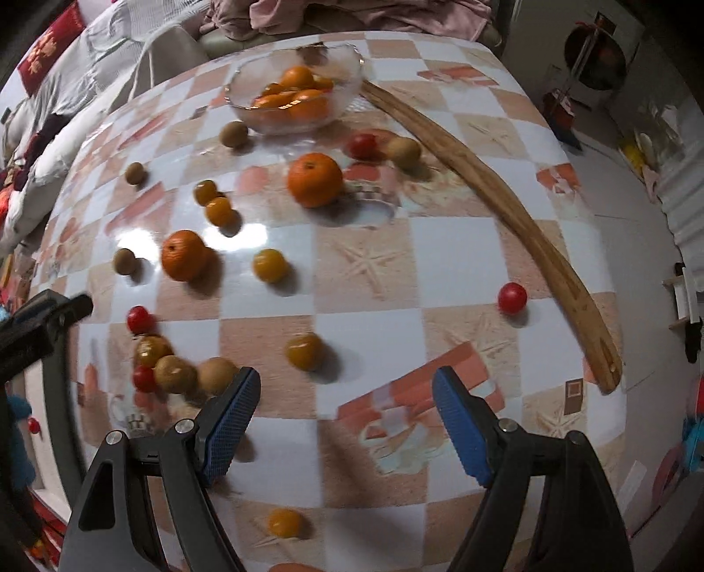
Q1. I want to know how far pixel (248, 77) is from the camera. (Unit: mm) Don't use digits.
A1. One hundred eighty-seven millimetres

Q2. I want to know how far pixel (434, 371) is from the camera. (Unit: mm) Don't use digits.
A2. One hundred fifty-one millimetres

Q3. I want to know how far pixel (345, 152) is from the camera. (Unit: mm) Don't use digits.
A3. One hundred ninety-six millimetres

